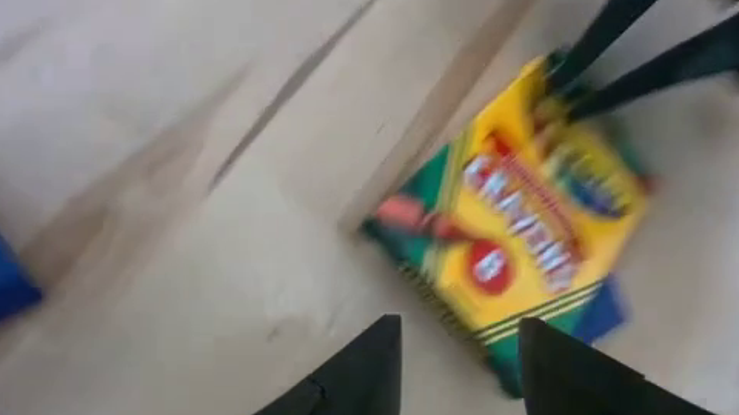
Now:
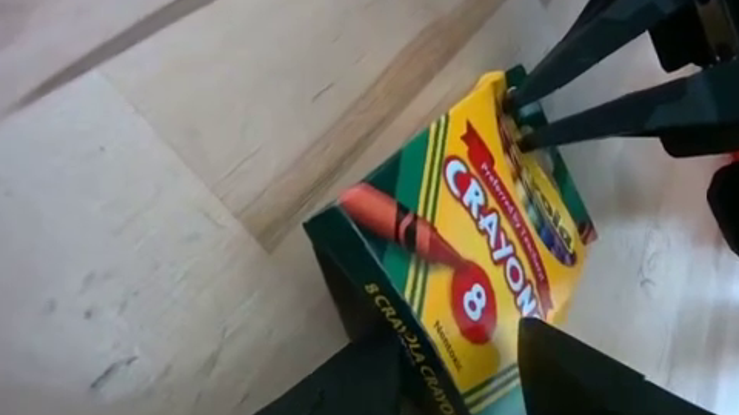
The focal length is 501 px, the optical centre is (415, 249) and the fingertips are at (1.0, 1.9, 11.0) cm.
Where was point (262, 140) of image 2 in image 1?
[346, 171]
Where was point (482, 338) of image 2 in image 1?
[496, 292]
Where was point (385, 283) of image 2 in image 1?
[411, 263]
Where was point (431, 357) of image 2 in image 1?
[450, 311]
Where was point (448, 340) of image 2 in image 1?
[466, 295]
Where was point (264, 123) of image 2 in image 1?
[346, 160]
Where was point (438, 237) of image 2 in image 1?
[456, 224]
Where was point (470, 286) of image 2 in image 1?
[485, 256]
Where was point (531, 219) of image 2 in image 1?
[563, 188]
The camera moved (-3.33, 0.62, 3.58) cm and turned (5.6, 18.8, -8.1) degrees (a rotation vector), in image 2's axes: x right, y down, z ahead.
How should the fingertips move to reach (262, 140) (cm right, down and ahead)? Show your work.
Match in image 1: (346, 171)
Lens distortion: small
Corrected for the turn = (346, 171) rotated by (-5.6, -18.8, 8.1) degrees = (176, 193)
Parallax in x = 176 - 262 = -86 px
Pixels from centre = 176 - 415 = -239 px
Depth = (focal length * move right - pixels from centre * move ahead) / parallax = (501 * (-3.33) - (-239) * 3.58) / (-86) = (-1668.33 - (-855.62)) / (-86) = -812.71 / (-86) = 9.5 cm
Right of the camera = (x - centre x) * depth / focal length = (262 - 415) * 9.5 / 501 = -2.9 cm
Down from the camera = (y - centre y) * depth / focal length = (140 - 249) * 9.5 / 501 = -2.1 cm
From the fingertips = (right, down, depth) - fingertips = (-2.9, -2.1, 9.5) - (1.0, 1.9, 11.0) = (-3.9, -4.0, -1.5) cm
Would the fingertips close on that exact spot? no
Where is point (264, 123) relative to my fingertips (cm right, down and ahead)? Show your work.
Match in image 1: (346, 160)
Lens distortion: small
Corrected for the turn = (346, 160) rotated by (-5.6, -18.8, 8.1) degrees = (178, 182)
Parallax in x = 178 - 264 = -86 px
Pixels from centre = 178 - 415 = -237 px
Depth = (focal length * move right - pixels from centre * move ahead) / parallax = (501 * (-3.33) - (-237) * 3.58) / (-86) = (-1668.33 - (-848.46)) / (-86) = -819.87 / (-86) = 9.5 cm
Right of the camera = (x - centre x) * depth / focal length = (264 - 415) * 9.5 / 501 = -2.9 cm
Down from the camera = (y - centre y) * depth / focal length = (123 - 249) * 9.5 / 501 = -2.4 cm
From the fingertips = (right, down, depth) - fingertips = (-2.9, -2.4, 9.5) - (1.0, 1.9, 11.0) = (-3.9, -4.3, -1.5) cm
Would the fingertips close on that exact spot? no
